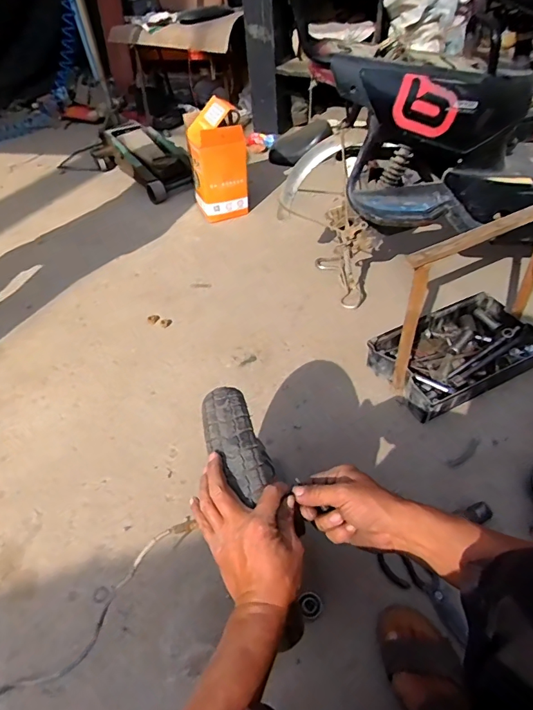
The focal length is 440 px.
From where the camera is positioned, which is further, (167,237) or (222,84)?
(222,84)

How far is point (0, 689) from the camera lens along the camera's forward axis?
0.65 meters

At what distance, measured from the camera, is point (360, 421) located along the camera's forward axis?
92.3cm

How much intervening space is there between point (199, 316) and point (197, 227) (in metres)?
0.38

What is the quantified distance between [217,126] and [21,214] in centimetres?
77.6

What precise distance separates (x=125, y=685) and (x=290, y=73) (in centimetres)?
160.8

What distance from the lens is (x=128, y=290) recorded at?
1.24 meters

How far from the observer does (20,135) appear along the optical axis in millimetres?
1939

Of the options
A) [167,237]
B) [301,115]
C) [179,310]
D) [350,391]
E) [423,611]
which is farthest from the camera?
[301,115]

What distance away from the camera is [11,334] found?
113.1 cm

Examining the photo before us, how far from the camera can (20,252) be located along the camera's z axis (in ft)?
4.52

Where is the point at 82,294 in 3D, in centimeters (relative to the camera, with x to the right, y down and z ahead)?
(-51.8, -17.2, 123.3)

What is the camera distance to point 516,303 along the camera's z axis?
2.825 ft

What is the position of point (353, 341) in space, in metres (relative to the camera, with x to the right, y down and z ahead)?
(0.205, -0.033, 1.036)

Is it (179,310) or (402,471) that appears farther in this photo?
(179,310)

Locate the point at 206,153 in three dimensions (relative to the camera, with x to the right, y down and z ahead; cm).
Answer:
(-17.5, -58.6, 126.9)

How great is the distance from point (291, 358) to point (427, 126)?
0.54 metres

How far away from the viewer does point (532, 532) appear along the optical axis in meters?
0.71

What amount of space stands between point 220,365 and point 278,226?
0.50 metres

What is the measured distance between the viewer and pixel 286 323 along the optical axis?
3.640 ft

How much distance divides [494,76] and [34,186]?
153.7cm

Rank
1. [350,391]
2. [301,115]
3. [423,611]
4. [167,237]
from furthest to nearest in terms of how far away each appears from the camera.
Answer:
[301,115]
[167,237]
[350,391]
[423,611]

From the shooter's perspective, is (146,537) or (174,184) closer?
(146,537)
